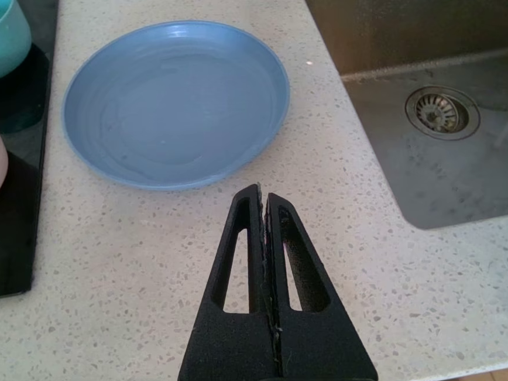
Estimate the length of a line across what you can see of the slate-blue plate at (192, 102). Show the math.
Real size ≈ 19.7 cm
Edge pixels: (62, 122), (289, 89)
Apparent size = √((289 - 62)² + (122 - 89)²) = 229 px
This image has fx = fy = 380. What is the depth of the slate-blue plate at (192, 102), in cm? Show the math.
Distance = focal length × real size / apparent size = 380 × 19.7 / 229 = 32.7 cm
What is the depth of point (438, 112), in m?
0.634
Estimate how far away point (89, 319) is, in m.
0.267
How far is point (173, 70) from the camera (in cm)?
38.1
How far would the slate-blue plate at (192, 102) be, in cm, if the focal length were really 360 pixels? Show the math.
Distance = focal length × real size / apparent size = 360 × 19.7 / 229 = 31.0 cm
